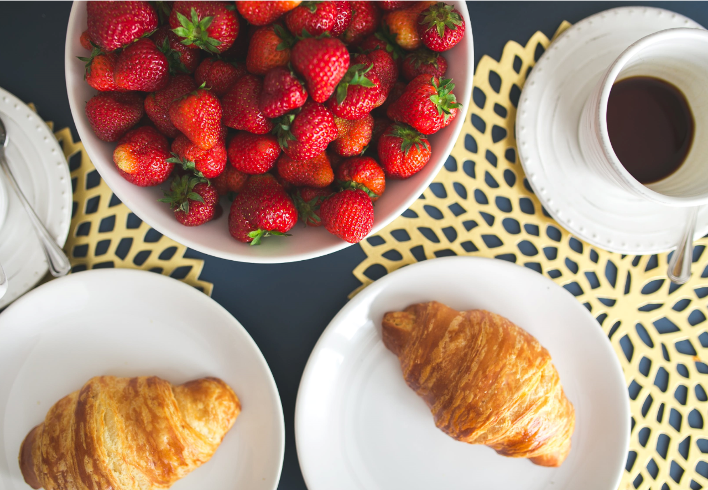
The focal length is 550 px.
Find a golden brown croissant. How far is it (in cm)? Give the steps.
Position in the image: (483, 379)
Opposite edges: (388, 313), (569, 444)
Size in the image = √((569 - 388)² + (444 - 313)²) = 223 px
Actual size ≈ 14.0 cm
Depth = focal length · actual size / size in the image = 550 · 14.0 / 223 = 34.5 cm
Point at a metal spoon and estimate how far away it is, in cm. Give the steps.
Position in the image: (684, 252)
Opposite edges: (676, 283), (695, 206)
Size in the image = √((695 - 676)² + (283 - 206)²) = 79 px
Actual size ≈ 5.1 cm
Depth = focal length · actual size / size in the image = 550 · 5.1 / 79 = 35.5 cm
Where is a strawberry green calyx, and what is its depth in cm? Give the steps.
Position in the image: (196, 32)
Opposite edges: (177, 15), (219, 51)
Size in the image = √((219 - 177)² + (51 - 15)²) = 55 px
Actual size ≈ 2.6 cm
Depth = focal length · actual size / size in the image = 550 · 2.6 / 55 = 26.0 cm
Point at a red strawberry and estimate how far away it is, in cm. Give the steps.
Position in the image: (425, 104)
Opposite edges: (388, 115), (454, 96)
Size in the image = √((454 - 388)² + (115 - 96)²) = 69 px
Actual size ≈ 3.5 cm
Depth = focal length · actual size / size in the image = 550 · 3.5 / 69 = 27.9 cm
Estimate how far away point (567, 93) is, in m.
0.36
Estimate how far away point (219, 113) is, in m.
0.28
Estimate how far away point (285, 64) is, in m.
0.27
